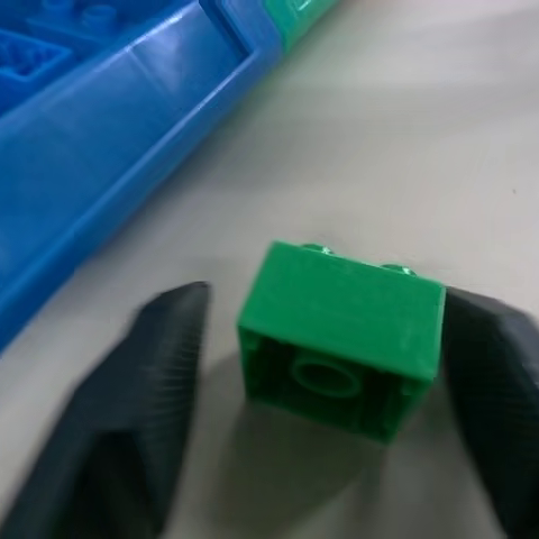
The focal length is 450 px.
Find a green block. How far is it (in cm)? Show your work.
Position in the image: (340, 334)
Endpoints: (244, 307), (436, 367)
Apparent size = √((436 − 244)² + (367 − 307)²) = 201 px
Real size ≈ 3.4 cm
Distance from the camera = focal length × real size / apparent size = 450 × 3.4 / 201 = 7.6 cm
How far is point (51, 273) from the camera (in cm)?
7.8
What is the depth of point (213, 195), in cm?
12.9
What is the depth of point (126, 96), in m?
0.090
